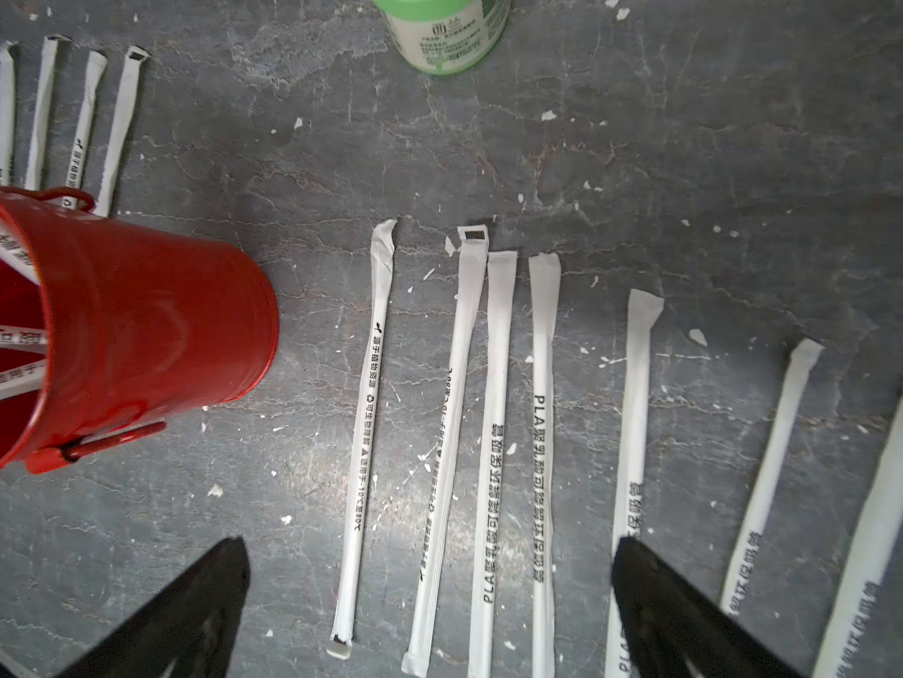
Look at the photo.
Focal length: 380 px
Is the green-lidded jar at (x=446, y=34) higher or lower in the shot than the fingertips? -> Higher.
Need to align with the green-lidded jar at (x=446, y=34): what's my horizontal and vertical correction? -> Right by 0.3 centimetres; up by 12.5 centimetres.
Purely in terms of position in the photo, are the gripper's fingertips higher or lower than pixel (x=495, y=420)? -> Lower.
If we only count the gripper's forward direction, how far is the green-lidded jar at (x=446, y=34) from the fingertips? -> 14.0 centimetres.
